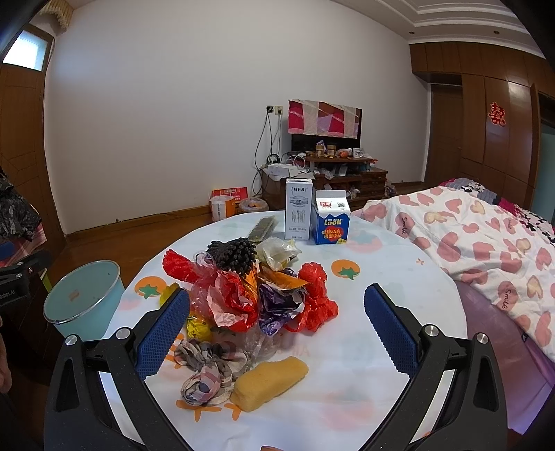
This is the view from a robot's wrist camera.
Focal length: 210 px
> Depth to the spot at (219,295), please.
0.209 meters
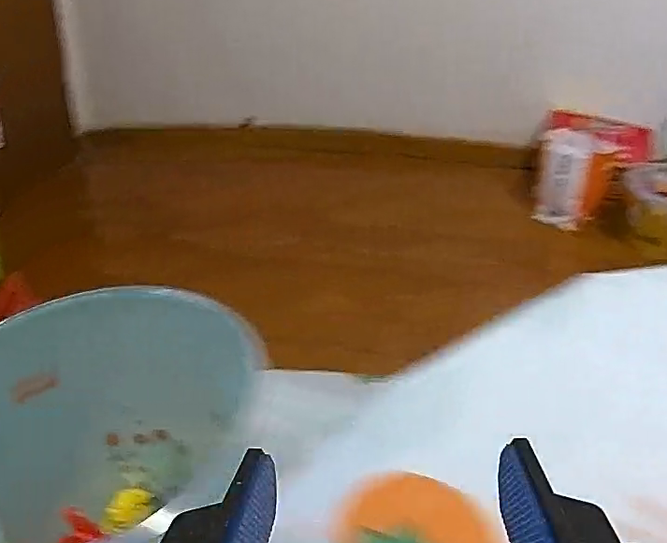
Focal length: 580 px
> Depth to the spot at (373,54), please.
1.886 meters
